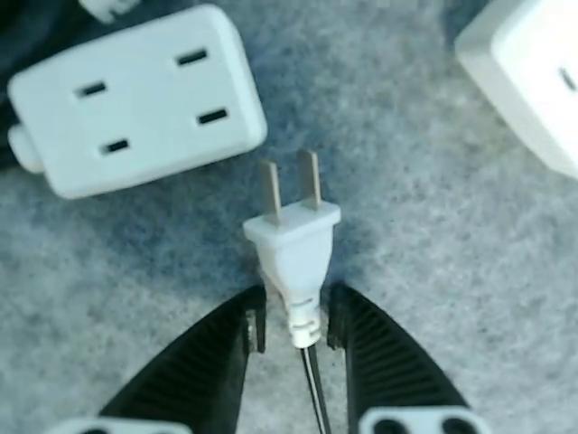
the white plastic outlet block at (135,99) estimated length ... 59 mm
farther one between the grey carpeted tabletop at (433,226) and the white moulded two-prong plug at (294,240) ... The grey carpeted tabletop
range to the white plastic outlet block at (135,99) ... 91 mm
